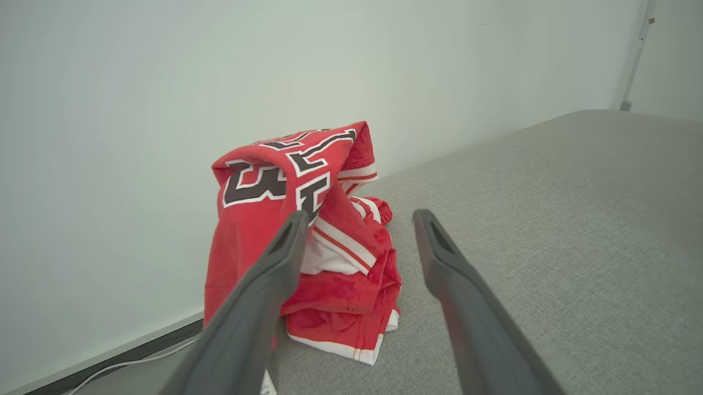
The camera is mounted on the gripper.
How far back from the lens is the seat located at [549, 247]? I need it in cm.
28.3 cm
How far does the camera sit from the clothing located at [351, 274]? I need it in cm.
20.6 cm
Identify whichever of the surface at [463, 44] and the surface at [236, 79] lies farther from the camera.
the surface at [463, 44]
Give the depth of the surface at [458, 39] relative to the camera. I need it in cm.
57.9 cm
